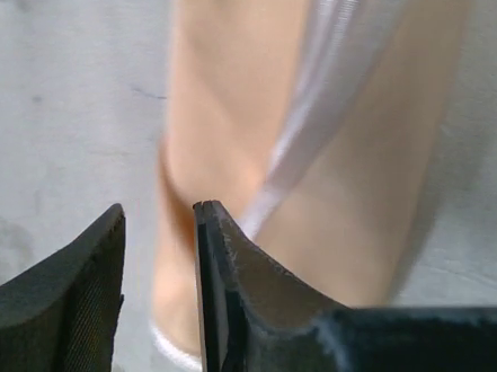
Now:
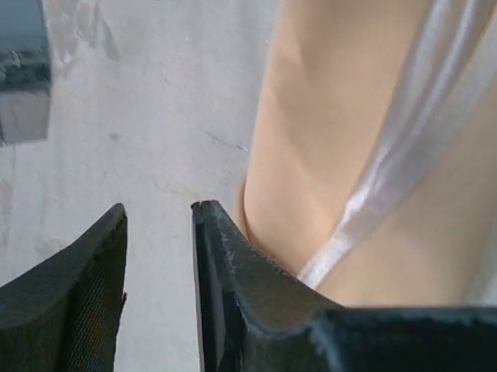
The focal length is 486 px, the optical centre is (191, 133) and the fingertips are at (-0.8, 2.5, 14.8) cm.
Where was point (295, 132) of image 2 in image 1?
[211, 73]
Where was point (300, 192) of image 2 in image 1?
[224, 141]
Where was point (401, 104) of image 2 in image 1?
[314, 28]
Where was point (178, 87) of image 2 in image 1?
[93, 36]
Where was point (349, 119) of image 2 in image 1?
[270, 54]
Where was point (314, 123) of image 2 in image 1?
[230, 61]
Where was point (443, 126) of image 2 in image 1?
[360, 51]
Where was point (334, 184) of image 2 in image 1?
[258, 129]
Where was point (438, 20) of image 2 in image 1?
out of view
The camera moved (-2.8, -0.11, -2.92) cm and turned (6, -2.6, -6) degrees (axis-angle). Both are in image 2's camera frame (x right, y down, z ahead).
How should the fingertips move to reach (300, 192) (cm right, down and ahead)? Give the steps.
Match in image 1: (224, 141)
Lens distortion: small
Corrected for the turn = (224, 141) rotated by (-6, 2.6, 6) degrees = (243, 197)
Shift in x = 243 - 300 = -57 px
Pixels from centre = 243 - 191 = 52 px
Depth = (focal length · move right - pixels from centre · move ahead) / shift = (486 · (-2.8) - 52 · (-2.92)) / (-57) = (-1360.8 - (-151.84)) / (-57) = -1208.96 / (-57) = 21.2 cm
Right of the camera = (x - centre x) · depth / focal length = (300 - 191) · 21.2 / 486 = 4.8 cm
Down from the camera = (y - centre y) · depth / focal length = (192 - 133) · 21.2 / 486 = 2.6 cm
Offset = (right, down, depth) - fingertips = (4.8, 2.6, 21.2) - (-0.8, 2.5, 14.8) = (5.6, 0.1, 6.4) cm
If I closed now, would that point be between the fingertips? no
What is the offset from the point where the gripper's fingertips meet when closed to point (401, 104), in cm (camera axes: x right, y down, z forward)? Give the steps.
Match in image 1: (314, 28)
Lens distortion: small
Corrected for the turn = (314, 28) rotated by (-6, 2.6, 6) degrees = (343, 94)
Shift in x = 343 - 401 = -58 px
Pixels from centre = 343 - 191 = 152 px
Depth = (focal length · move right - pixels from centre · move ahead) / shift = (486 · (-2.8) - 152 · (-2.92)) / (-58) = (-1360.8 - (-443.84)) / (-58) = -916.96 / (-58) = 15.8 cm
Right of the camera = (x - centre x) · depth / focal length = (401 - 191) · 15.8 / 486 = 6.8 cm
Down from the camera = (y - centre y) · depth / focal length = (104 - 133) · 15.8 / 486 = -0.9 cm
Offset = (right, down, depth) - fingertips = (6.8, -0.9, 15.8) - (-0.8, 2.5, 14.8) = (7.6, -3.4, 1.0) cm
If I closed now, would that point be between the fingertips? no
